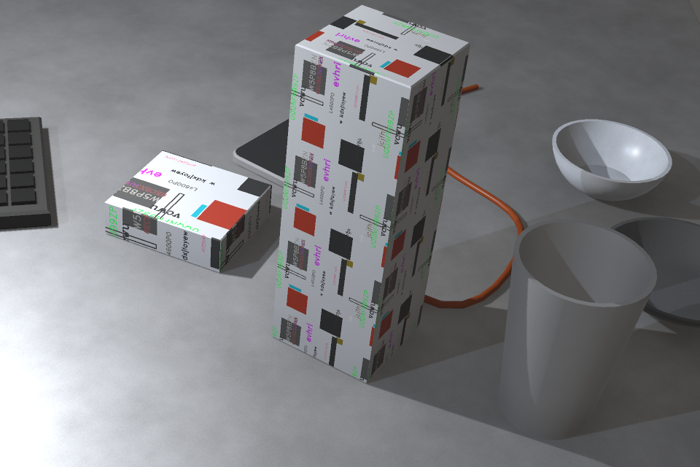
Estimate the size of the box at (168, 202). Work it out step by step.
Real size ≈ 9.7 cm
Endpoints: (121, 187), (254, 231)
Size in pixels = √((254 − 121)² + (231 − 187)²) = 140 px
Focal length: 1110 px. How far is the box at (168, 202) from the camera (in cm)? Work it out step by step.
Distance = focal length × real size ÷ size in pixels = 1110 × 9.7 ÷ 140 = 76.9 cm
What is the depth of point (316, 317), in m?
0.67
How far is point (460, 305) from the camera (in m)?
0.74
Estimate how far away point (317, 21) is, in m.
1.08
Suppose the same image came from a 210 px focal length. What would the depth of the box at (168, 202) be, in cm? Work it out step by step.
Distance = focal length × real size ÷ size in pixels = 210 × 9.7 ÷ 140 = 14.5 cm
